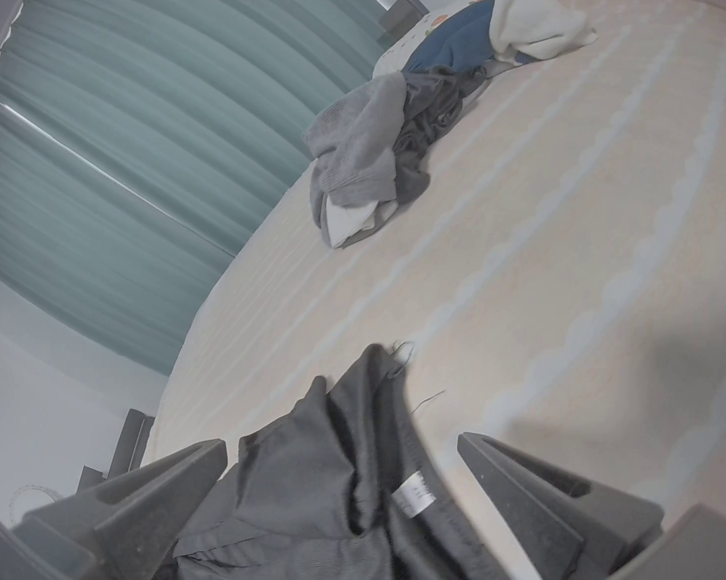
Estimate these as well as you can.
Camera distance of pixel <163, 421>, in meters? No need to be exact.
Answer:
0.67 meters.
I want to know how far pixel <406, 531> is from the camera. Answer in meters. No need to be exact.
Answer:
0.10 meters.
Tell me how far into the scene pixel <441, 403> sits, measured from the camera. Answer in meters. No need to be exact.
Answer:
0.14 meters.
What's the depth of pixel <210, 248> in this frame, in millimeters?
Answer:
1513 millimeters.
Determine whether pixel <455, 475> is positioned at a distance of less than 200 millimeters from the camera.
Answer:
Yes.
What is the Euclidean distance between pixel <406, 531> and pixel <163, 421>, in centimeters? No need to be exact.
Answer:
98 centimeters.
